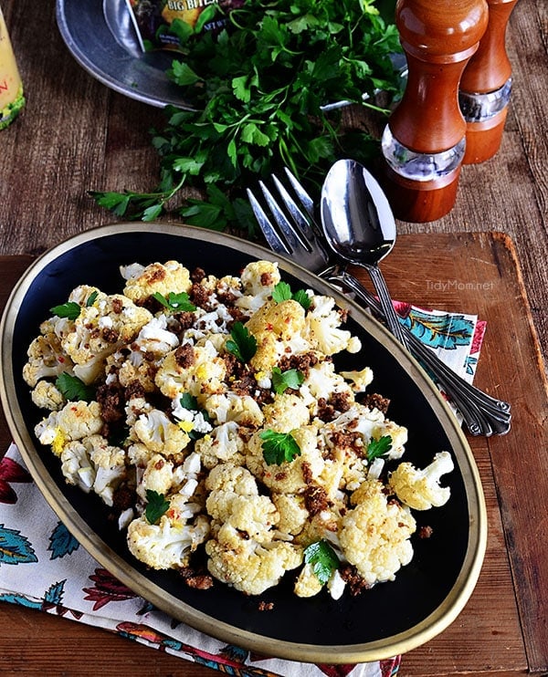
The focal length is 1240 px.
Question: Teleop here, how wide is the silver spoon so I can set the jaws? Answer in a sentence.
Answer: For the silver spoon, the width is 4.0 cm.

Question: is the browned cauliflower piece @ (376, 534) thinner than 3 cm across
Reply YES or NO.
Answer: NO

Question: distance camera the browned cauliflower piece @ (376, 534)
Answer in a sentence.
Answer: The image puts the browned cauliflower piece @ (376, 534) at a depth of 56.2 cm.

Question: What's the camera depth reading for the silver fork? Answer in a sentence.
Answer: The z-distance from the camera to the silver fork is 70.8 cm.

Question: Is it the silver spoon or the roasted cauliflower floret @ (245, 533) that's closer to the camera? Answer in a sentence.
Answer: Measured from the camera, the closer of the silver spoon and the roasted cauliflower floret @ (245, 533) is the roasted cauliflower floret.

